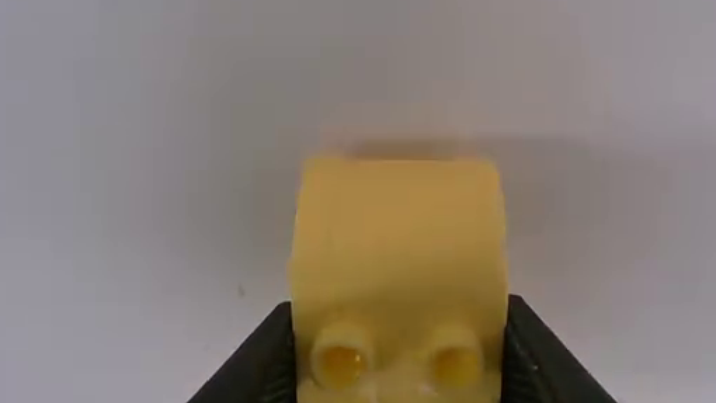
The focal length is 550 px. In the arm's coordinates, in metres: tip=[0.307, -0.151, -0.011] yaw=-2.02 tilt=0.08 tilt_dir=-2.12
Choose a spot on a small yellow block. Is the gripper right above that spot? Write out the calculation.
Small yellow block: at (399, 232)
Where the gripper would land: (402, 329)
Error right in the image ≈ -0.001 m
Error up in the image ≈ 0.022 m
Image right, in the arm's axes = (cos(yaw), sin(yaw)) = (cos(-2.02), sin(-2.02)) = (-0.434, -0.901)
Image up, in the arm's axes = (-sin(yaw), cos(yaw)) = (0.901, -0.434)
Move = error right * image right + error up * image up = -0.001 * (-0.434, -0.901) + 0.022 * (0.901, -0.434) = (0.020, -0.009) m
Target = tip + move = (0.307, -0.151) + (0.020, -0.009) = (0.327, -0.160) m
Distance to move = sqrt(0.020^2 + (-0.009)^2) = 0.022 m
Lined up (within 0.02 m)? 0.022 >= 0.02, so no
